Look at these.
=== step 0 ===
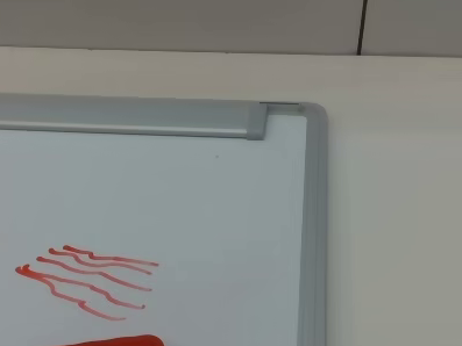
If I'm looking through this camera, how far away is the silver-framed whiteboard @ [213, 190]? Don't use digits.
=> fifty-three centimetres
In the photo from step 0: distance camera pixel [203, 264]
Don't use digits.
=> forty-eight centimetres
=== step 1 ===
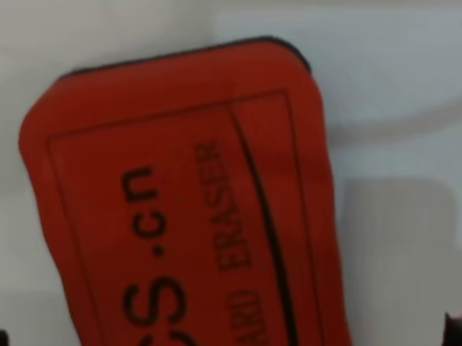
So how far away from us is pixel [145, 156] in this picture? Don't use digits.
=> eleven centimetres
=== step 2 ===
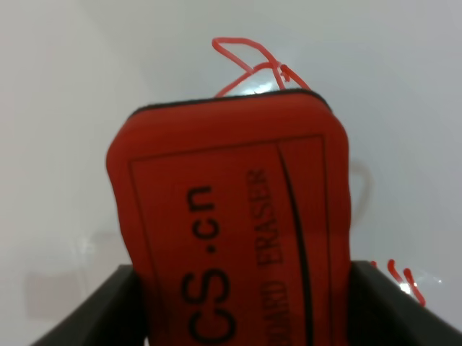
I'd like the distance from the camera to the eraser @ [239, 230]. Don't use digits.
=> eleven centimetres
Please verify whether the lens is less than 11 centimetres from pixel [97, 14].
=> no
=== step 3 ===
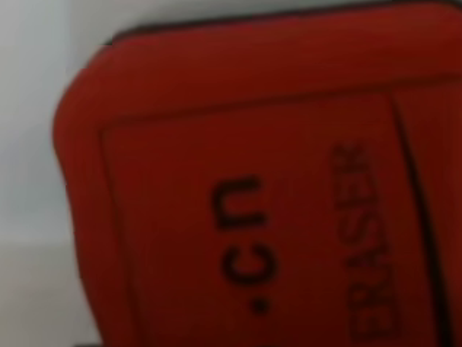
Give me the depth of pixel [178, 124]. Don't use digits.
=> ten centimetres
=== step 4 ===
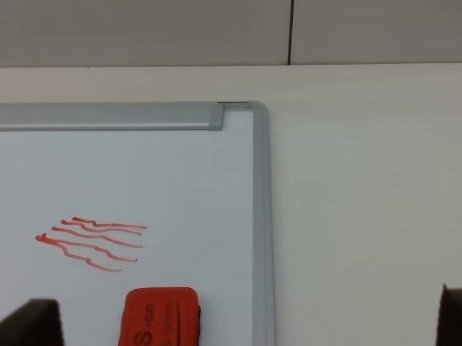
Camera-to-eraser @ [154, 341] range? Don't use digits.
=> thirty-six centimetres
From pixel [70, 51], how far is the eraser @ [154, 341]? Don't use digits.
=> forty-five centimetres
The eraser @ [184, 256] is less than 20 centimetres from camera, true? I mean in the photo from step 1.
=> yes
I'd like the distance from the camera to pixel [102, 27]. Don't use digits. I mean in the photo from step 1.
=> thirteen centimetres
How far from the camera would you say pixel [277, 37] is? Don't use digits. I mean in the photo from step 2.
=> twenty-three centimetres
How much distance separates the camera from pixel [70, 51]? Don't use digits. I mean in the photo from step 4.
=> sixty-nine centimetres
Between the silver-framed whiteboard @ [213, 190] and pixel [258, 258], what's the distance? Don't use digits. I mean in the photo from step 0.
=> eight centimetres
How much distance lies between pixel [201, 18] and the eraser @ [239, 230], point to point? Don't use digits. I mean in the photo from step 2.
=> sixteen centimetres
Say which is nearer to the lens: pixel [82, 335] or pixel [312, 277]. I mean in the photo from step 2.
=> pixel [82, 335]
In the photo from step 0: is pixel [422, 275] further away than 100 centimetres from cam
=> no
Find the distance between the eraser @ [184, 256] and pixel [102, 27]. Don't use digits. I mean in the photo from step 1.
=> five centimetres
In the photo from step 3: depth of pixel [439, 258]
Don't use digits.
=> ten centimetres
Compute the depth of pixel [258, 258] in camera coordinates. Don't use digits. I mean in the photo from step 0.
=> forty-eight centimetres
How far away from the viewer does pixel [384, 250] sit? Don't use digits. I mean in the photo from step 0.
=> forty-nine centimetres
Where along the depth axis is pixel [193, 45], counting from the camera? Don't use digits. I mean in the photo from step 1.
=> thirteen centimetres
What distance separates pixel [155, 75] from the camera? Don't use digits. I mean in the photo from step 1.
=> eleven centimetres
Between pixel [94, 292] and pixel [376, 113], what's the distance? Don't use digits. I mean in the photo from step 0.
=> twenty-nine centimetres
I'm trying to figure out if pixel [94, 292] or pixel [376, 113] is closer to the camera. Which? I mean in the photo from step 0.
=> pixel [94, 292]
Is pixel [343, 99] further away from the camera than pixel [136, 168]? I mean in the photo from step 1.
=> yes
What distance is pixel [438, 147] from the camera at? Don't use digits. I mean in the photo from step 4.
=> fifty-five centimetres
